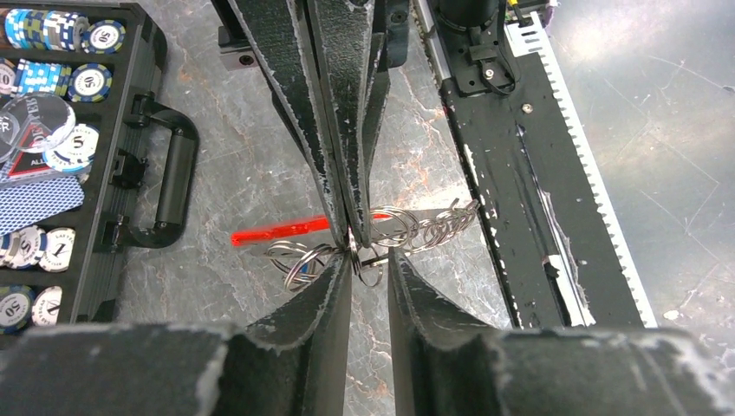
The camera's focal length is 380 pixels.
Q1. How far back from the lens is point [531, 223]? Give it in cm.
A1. 37.7 centimetres.

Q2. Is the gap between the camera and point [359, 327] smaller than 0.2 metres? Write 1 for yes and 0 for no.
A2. 0

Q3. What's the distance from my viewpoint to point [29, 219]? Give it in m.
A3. 0.313 metres.

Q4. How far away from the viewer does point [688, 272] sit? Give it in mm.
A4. 365 millimetres.

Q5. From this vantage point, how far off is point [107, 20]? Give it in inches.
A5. 14.5 inches.

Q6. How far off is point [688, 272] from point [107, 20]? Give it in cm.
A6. 62.6 centimetres.

